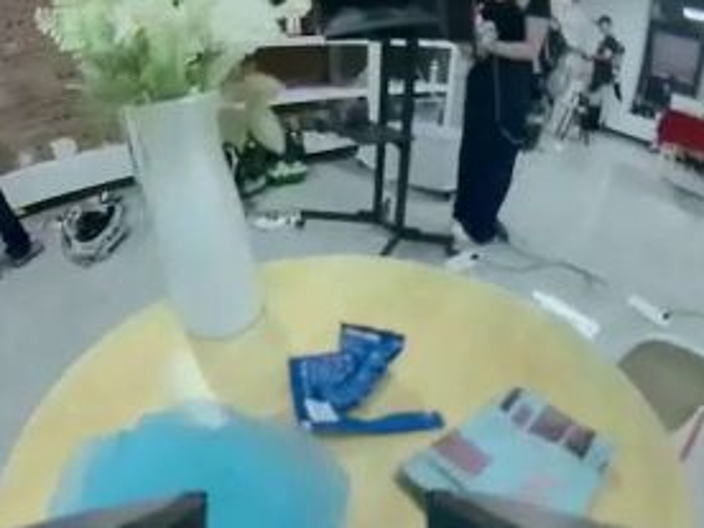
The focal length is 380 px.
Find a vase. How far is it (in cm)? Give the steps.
Location: (195, 212)
Opposite edges: (153, 227), (241, 208)
Size in pixels = sqrt((241 - 153)^2 + (227 - 208)^2) = 90 px
Real size ≈ 8.0 cm
Distance = focal length * real size / size in pixels = 380 * 8.0 / 90 = 33.8 cm
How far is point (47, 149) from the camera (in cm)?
247.5
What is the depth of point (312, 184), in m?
2.749
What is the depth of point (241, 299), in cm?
39.1
